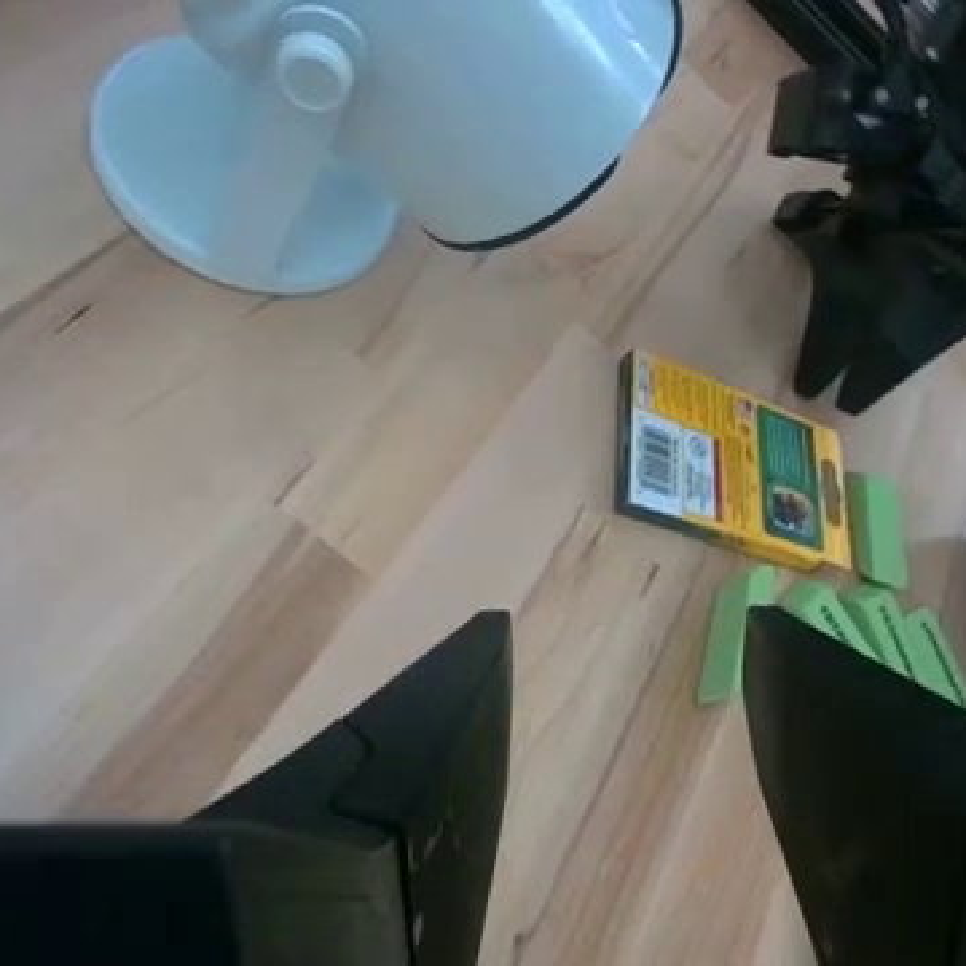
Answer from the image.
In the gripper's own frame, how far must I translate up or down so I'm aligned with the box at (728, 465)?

down: 58 millimetres

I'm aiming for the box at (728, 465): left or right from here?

right

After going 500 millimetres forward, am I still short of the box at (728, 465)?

no

